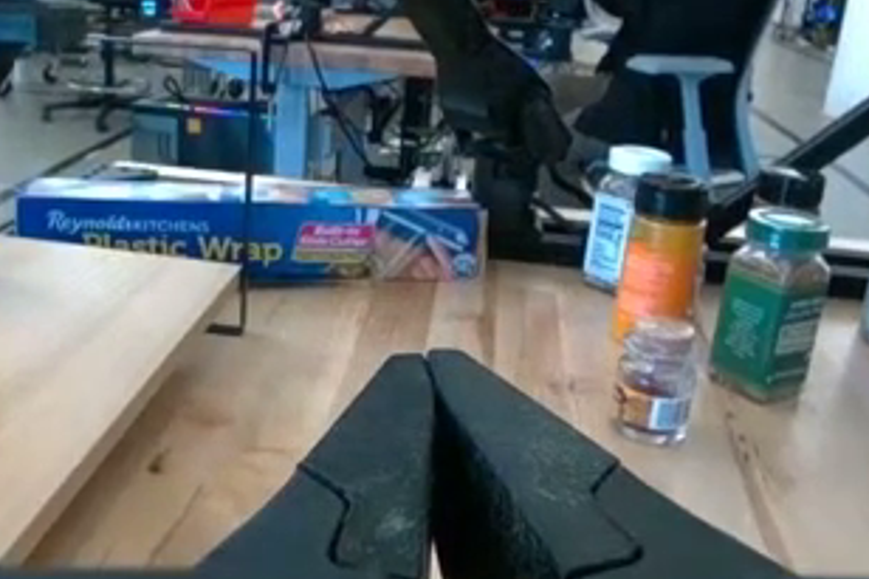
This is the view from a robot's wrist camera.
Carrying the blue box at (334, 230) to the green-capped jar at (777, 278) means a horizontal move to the right in the frame.
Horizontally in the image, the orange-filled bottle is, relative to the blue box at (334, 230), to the right.
